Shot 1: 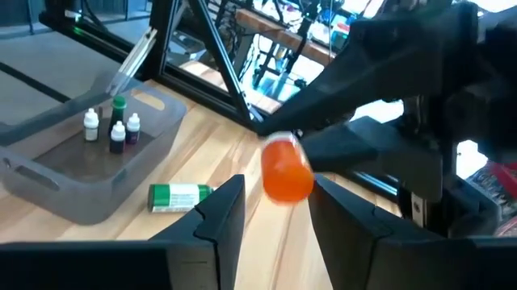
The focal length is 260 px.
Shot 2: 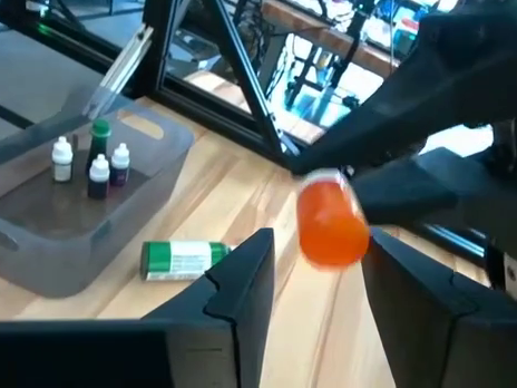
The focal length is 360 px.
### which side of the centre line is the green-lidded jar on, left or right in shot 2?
left

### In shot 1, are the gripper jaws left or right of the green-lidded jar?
right

